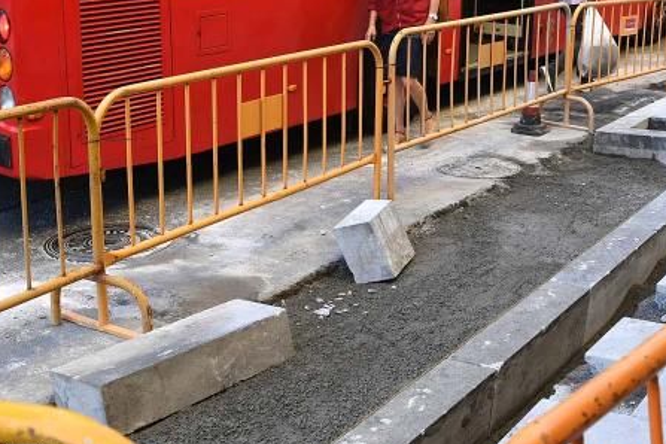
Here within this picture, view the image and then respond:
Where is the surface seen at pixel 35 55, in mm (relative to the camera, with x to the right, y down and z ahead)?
(-1644, -935, 6531)

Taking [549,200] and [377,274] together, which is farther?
[549,200]

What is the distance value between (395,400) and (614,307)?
6.04ft

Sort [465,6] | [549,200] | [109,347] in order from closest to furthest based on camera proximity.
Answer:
1. [109,347]
2. [549,200]
3. [465,6]

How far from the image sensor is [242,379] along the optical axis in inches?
194

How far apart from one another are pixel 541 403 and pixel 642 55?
269 inches

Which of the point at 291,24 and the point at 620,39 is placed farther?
the point at 620,39

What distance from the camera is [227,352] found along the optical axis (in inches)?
190

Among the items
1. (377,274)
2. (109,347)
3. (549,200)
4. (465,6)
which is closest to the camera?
(109,347)

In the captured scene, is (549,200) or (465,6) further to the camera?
(465,6)

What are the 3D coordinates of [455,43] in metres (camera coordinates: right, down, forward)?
(0.84, -1.23, 7.74)

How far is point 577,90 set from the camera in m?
9.20

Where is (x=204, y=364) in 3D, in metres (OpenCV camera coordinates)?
(-0.50, 0.57, 4.73)

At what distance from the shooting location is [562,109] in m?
10.2

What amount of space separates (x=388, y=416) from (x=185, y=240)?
2.85 metres

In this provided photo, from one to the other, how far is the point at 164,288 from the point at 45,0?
1.82m

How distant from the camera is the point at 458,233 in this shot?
6.88m

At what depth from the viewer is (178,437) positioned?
4.50 meters

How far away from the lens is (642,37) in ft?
35.5

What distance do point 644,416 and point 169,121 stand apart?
414cm

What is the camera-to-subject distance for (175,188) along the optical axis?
7.96 m

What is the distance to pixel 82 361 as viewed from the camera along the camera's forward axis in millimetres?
4580

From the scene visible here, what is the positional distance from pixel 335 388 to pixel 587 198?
3.30 metres
